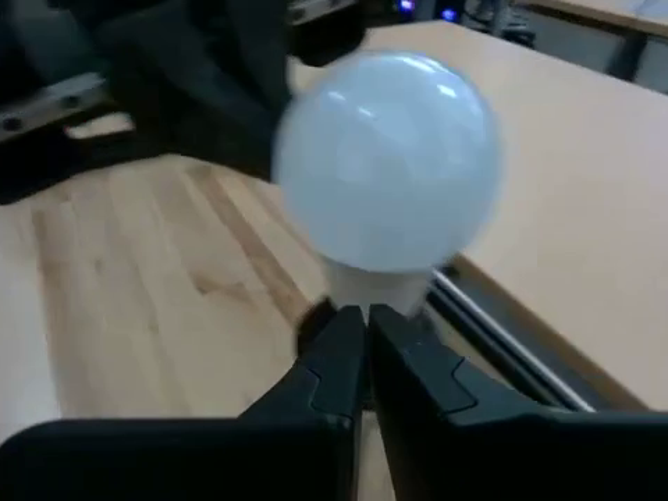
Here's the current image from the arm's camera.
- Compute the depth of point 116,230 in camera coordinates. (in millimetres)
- 537 mm
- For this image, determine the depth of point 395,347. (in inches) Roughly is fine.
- 3 in
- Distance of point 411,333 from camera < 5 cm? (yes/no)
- no
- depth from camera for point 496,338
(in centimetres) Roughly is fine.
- 42 cm
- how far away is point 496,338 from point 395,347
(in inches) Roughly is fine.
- 15 in
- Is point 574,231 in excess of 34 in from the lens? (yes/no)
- no
